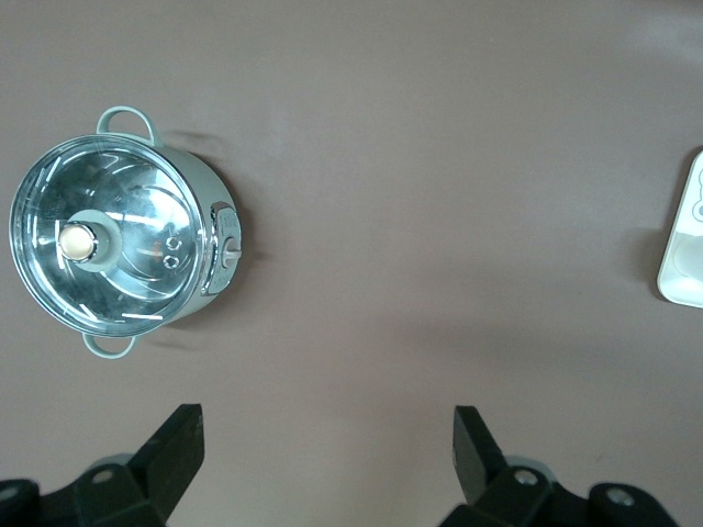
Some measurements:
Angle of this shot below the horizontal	82°
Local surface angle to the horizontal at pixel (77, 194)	58°
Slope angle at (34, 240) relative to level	27°
